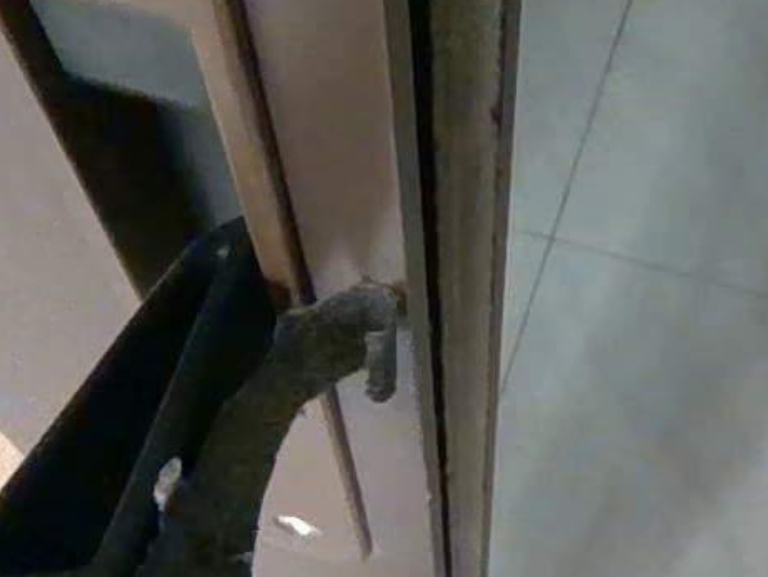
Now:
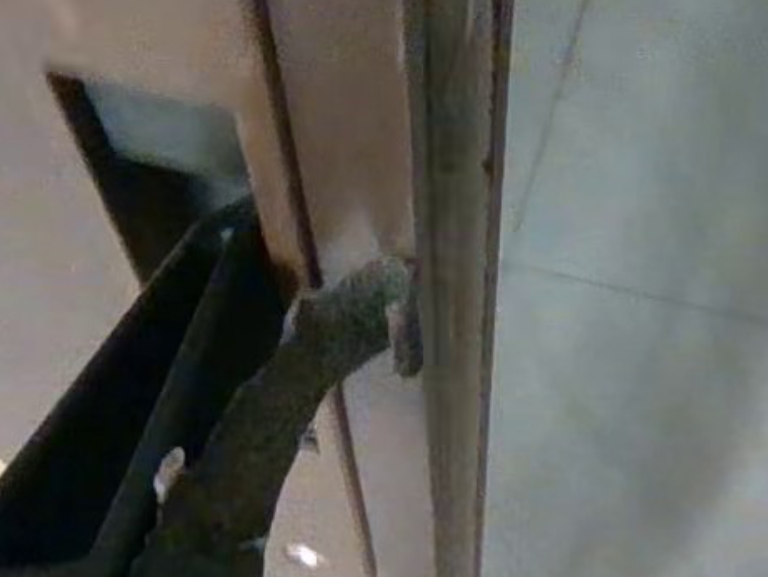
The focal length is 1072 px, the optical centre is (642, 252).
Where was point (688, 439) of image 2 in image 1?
[728, 422]
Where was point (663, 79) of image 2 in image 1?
[714, 57]
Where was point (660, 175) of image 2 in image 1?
[707, 155]
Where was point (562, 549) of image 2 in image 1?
[597, 528]
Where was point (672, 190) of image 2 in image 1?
[719, 171]
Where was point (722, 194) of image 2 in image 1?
out of view
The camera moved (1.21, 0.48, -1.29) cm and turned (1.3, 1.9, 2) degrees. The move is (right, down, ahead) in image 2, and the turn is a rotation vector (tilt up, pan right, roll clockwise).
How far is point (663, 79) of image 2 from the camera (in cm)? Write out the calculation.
Match in image 1: (714, 57)
Lens distortion: small
Without the rotation = (714, 57) rotated by (-1.3, -1.9, -2) degrees = (672, 81)
Parallax in x = 672 - 663 = 9 px, too small to triangulate
Estimated depth: about 155.3 cm
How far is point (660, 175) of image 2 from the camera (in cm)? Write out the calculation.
Match in image 1: (707, 155)
Lens distortion: small
Without the rotation = (707, 155) rotated by (-1.3, -1.9, -2) degrees = (668, 178)
Parallax in x = 668 - 660 = 8 px, too small to triangulate
Estimated depth: about 147.7 cm
